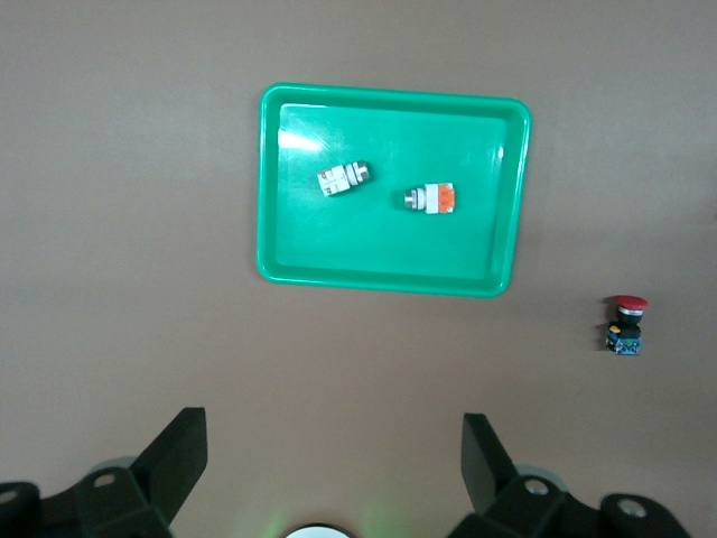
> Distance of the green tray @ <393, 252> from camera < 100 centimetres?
yep
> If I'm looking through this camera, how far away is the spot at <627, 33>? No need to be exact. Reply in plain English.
Roughly 53 centimetres from the viewpoint.
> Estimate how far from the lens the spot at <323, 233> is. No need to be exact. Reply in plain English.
Maybe 59 centimetres.
